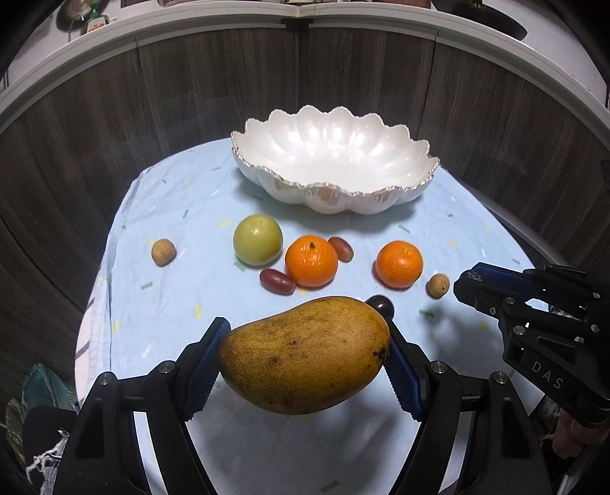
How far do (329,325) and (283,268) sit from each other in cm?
14.0

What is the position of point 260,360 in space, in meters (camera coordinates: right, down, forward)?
(-0.016, 0.039, 0.081)

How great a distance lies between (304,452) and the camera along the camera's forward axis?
11.9 cm

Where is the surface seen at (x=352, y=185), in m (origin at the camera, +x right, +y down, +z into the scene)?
(0.068, -0.100, 0.304)

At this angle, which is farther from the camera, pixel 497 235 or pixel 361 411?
pixel 497 235

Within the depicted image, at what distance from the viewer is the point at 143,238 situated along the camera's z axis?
0.24 m

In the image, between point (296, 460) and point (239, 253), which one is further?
point (239, 253)

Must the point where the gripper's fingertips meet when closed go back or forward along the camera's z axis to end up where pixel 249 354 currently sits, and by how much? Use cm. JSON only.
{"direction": "back", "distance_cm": 4.7}

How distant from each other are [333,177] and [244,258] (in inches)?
7.27

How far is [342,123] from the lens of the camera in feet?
1.21

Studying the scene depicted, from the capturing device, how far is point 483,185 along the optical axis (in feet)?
1.31

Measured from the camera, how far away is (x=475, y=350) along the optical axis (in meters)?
0.16

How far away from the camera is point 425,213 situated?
10.99 inches

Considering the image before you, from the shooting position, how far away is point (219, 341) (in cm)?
9.6

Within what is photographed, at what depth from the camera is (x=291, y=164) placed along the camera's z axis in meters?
0.34

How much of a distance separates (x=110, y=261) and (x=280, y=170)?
265mm

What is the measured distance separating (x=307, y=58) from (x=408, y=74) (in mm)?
299

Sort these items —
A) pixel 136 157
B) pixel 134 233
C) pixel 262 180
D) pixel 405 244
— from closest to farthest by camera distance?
pixel 405 244 → pixel 262 180 → pixel 134 233 → pixel 136 157

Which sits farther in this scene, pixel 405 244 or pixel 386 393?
pixel 405 244

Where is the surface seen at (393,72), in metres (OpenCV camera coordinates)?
(0.207, -0.422, 0.377)

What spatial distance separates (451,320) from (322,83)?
64.3 centimetres

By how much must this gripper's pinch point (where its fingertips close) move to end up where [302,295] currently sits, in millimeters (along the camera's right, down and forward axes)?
(1, -2, 73)

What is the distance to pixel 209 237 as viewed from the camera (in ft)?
0.80

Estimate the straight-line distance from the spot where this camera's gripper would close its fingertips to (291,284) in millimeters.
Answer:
70

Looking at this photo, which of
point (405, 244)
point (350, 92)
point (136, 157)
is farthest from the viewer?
point (350, 92)

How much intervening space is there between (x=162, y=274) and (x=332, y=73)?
24.16 inches

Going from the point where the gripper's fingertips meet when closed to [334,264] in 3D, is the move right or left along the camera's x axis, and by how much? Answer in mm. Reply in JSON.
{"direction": "right", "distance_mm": 28}
